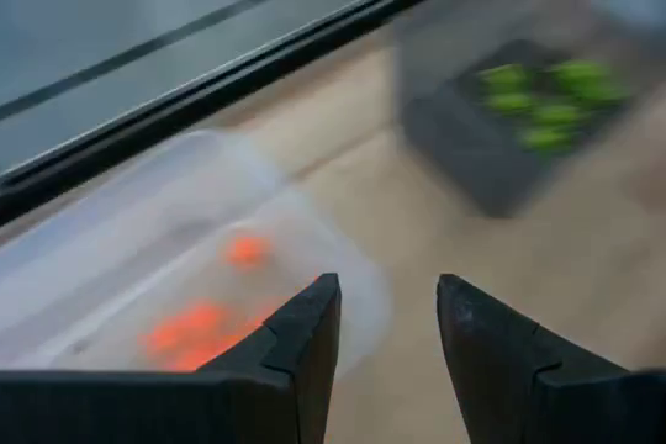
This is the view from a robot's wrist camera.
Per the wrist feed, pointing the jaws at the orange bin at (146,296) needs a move down.
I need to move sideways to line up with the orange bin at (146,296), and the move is 143 millimeters to the left.
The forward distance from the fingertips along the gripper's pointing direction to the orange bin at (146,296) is 123 millimeters.
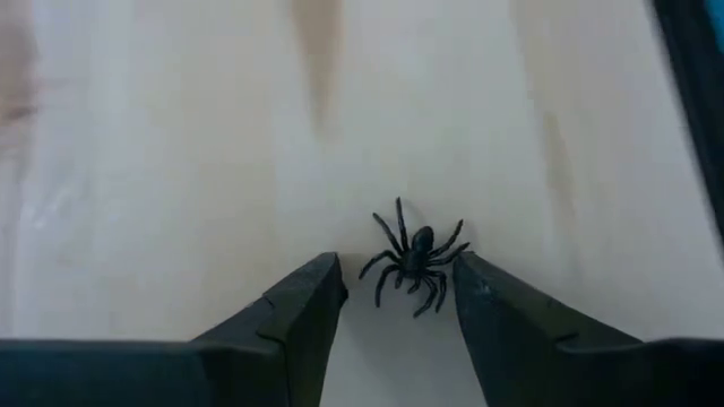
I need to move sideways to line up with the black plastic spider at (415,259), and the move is 3 millimeters to the right.
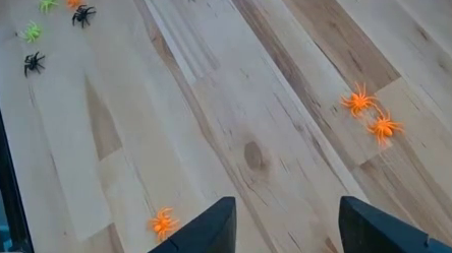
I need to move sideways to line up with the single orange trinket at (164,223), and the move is 104 millimeters to the left.
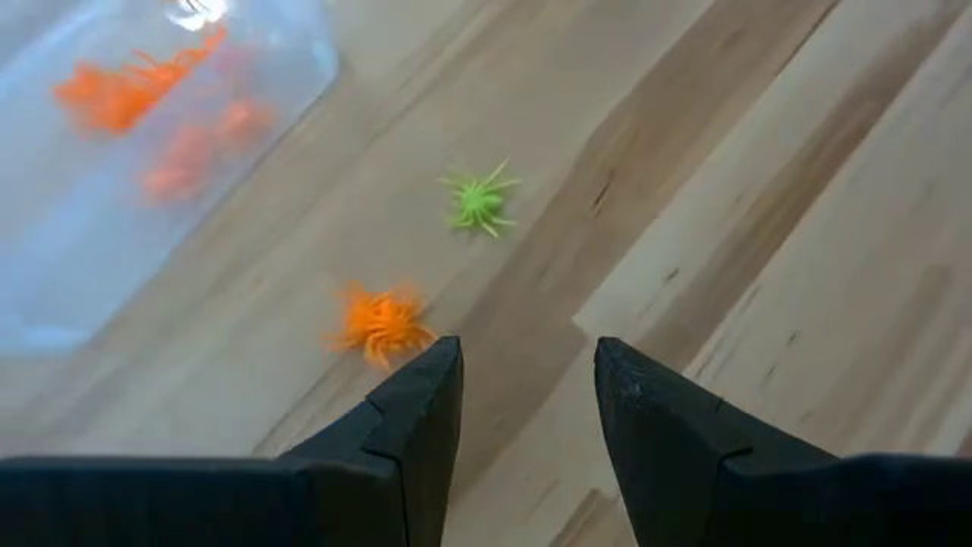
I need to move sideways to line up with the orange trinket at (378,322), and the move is 53 millimeters to the left.
